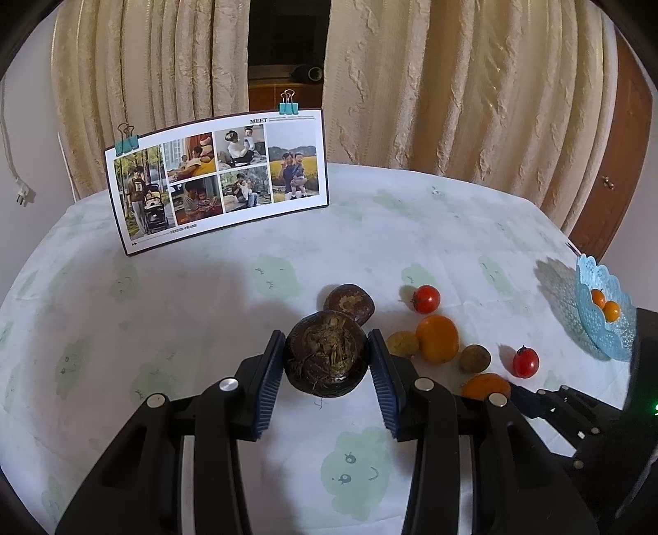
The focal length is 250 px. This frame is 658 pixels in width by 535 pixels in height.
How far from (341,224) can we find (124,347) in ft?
0.938

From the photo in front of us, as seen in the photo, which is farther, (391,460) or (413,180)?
(413,180)

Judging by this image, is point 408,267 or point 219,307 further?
point 408,267

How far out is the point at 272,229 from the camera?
30.6cm

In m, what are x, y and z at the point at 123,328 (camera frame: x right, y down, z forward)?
(-0.195, 0.055, 0.181)

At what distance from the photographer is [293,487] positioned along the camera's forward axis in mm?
115

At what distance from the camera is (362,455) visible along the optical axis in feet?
0.439

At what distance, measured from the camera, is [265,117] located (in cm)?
26.6

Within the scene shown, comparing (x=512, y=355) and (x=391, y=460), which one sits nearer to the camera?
(x=391, y=460)

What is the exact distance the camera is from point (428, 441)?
52mm

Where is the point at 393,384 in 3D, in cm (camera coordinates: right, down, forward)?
(2.3, 3.9, 7.9)

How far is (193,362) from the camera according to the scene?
0.564ft

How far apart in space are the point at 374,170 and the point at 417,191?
8.5 centimetres

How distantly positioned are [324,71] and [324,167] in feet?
0.963

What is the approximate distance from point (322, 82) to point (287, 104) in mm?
380

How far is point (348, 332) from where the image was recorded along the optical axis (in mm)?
110

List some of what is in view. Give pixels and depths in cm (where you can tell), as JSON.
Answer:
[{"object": "blue basket", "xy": [598, 329]}, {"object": "photo board", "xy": [218, 181], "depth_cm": 27.5}, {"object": "tablecloth", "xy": [185, 313], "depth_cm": 20.5}]

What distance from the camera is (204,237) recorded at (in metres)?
0.288
